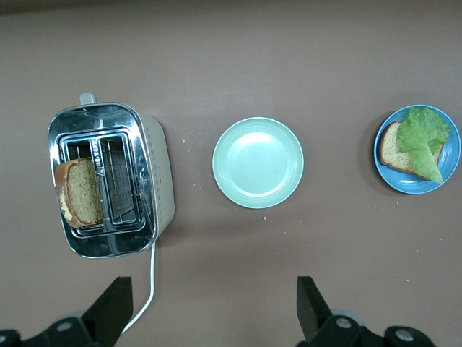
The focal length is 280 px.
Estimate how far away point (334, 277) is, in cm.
65.8
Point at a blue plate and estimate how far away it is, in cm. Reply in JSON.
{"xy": [408, 183], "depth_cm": 63.2}
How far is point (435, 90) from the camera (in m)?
0.63
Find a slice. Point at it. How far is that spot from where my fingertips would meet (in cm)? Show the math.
Where the fingertips would meet: at (215, 282), depth ≈ 16.4 cm
Slice: at (79, 199), depth ≈ 41.9 cm
Forward = object depth − fingertip depth = 41.9 − 16.4 = 25.5 cm
Right of the fingertips ≈ -22.1 cm
Down from the fingertips ≈ -2.8 cm
Distance = √(forward² + right² + down²) = √(25.5² + (-22.1)² + (-2.8)²) = 33.9 cm
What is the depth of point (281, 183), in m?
0.63
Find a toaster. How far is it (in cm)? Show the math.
Pixel: (123, 140)
Edges: (99, 103), (125, 254)
Size in pixels = √((125 − 99)² + (254 − 103)²) = 153 px
Real size ≈ 24.1 cm
Depth = focal length × real size ÷ size in pixels = 280 × 24.1 ÷ 153 = 44.1 cm
